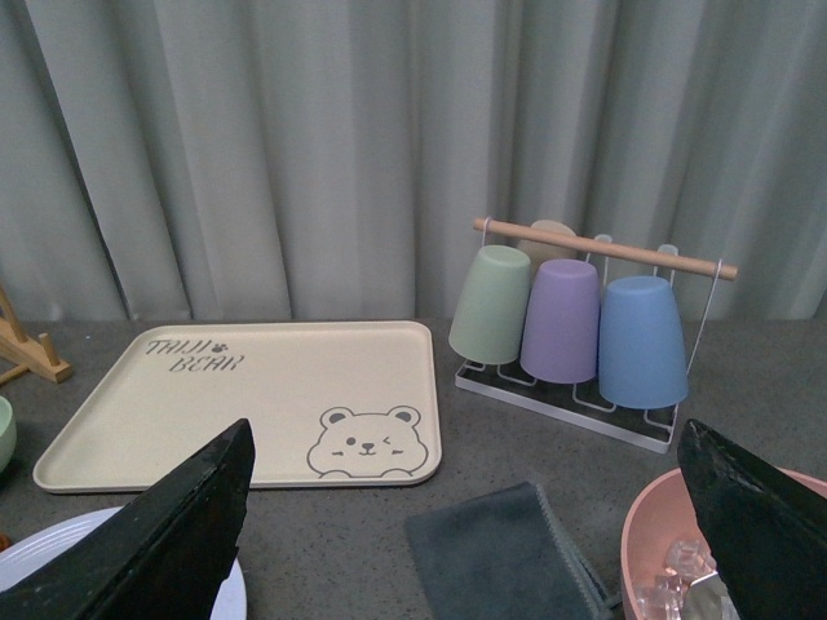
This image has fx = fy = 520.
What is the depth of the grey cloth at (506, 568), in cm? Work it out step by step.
Physical size ≈ 12.1 cm
Opposite edges: (425, 593), (575, 548)
Apparent size = sqrt((575 - 425)^2 + (593 - 548)^2) = 157 px
Distance from the camera = focal length * physical size / apparent size = 520 * 12.1 / 157 = 40.1 cm
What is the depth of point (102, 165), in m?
0.587
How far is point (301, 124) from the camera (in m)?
0.591
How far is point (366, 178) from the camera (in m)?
0.618
